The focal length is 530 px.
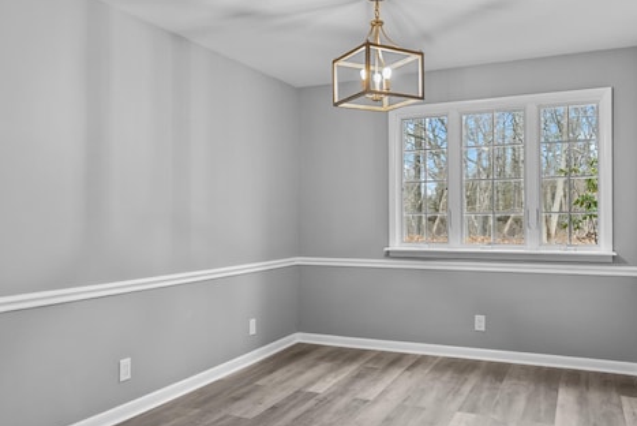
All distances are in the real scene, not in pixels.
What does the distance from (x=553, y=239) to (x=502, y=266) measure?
1.52ft

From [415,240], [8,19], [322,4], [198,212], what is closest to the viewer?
[8,19]

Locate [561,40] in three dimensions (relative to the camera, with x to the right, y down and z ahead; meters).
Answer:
(1.80, -1.28, 3.84)

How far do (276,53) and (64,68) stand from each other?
5.56 feet

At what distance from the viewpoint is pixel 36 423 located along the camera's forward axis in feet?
9.07

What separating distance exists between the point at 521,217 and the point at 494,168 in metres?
0.48

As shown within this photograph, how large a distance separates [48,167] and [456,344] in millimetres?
3423

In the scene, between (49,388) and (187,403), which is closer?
(49,388)

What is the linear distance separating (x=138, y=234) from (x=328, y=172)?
2.18 metres

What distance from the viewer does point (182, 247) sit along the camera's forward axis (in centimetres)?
377

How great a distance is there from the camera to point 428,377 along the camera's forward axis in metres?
4.00

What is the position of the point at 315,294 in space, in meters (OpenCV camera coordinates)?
(-0.02, 0.79, 5.14)

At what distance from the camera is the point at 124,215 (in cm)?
332

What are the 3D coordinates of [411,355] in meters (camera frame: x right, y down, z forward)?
(0.82, 1.26, 4.62)

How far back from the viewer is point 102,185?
318 centimetres

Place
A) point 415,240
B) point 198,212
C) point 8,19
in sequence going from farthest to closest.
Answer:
1. point 415,240
2. point 198,212
3. point 8,19

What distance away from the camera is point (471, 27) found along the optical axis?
362cm

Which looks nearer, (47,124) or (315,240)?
(47,124)

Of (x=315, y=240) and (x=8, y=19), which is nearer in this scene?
(x=8, y=19)

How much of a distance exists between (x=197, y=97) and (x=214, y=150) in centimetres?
42

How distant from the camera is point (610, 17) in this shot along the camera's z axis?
3.38m

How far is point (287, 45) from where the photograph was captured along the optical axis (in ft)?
13.2

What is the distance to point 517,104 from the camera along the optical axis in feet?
14.4
